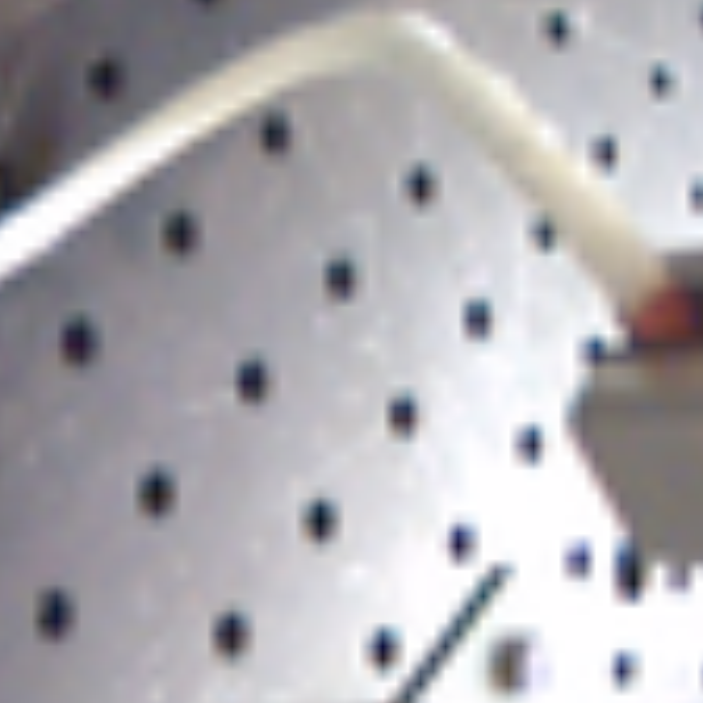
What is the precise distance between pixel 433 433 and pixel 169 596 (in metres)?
0.063

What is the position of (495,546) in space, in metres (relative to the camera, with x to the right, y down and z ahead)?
(0.030, 0.030, 0.272)

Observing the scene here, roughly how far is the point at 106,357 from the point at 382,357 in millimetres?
59

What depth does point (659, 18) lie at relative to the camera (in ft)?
1.009

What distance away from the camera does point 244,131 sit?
239mm

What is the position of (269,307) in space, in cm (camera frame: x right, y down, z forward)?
(-1.5, -0.6, 24.1)

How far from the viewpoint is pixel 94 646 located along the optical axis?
218 mm

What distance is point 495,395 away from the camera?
27.3cm

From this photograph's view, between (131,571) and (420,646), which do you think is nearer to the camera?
(131,571)

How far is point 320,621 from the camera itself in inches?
9.66

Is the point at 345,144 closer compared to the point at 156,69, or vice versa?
the point at 156,69

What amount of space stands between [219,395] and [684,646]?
0.442 ft

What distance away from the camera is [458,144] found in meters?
0.268

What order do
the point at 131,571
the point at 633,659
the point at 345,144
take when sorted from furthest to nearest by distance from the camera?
the point at 633,659
the point at 345,144
the point at 131,571

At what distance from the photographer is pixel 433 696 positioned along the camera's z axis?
256 mm

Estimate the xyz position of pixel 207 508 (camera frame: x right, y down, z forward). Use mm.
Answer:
(-25, 21, 232)

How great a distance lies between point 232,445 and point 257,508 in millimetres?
10

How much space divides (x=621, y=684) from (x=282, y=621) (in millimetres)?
96

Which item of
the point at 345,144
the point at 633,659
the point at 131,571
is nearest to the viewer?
the point at 131,571

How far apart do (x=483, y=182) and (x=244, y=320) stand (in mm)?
62

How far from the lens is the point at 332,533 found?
24.9 cm

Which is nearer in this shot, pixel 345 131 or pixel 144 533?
pixel 144 533

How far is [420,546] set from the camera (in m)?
0.260
